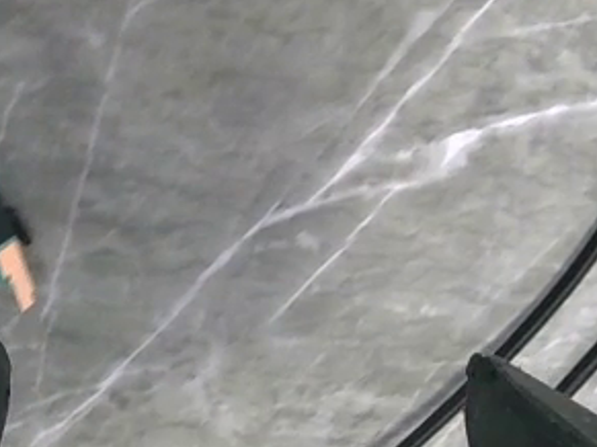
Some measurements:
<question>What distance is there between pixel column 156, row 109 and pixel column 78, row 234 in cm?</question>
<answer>4.2 cm</answer>
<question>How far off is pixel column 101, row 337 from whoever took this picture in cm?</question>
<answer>24.3 cm</answer>
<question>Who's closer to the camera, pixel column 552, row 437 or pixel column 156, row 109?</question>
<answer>pixel column 552, row 437</answer>
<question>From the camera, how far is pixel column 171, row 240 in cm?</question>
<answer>23.7 cm</answer>
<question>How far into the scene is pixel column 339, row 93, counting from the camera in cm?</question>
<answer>23.6 cm</answer>
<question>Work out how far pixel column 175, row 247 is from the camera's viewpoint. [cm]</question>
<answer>23.9 cm</answer>
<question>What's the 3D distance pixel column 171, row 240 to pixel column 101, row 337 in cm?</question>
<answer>3.8 cm</answer>
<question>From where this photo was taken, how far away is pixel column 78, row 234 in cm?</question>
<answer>22.5 cm</answer>
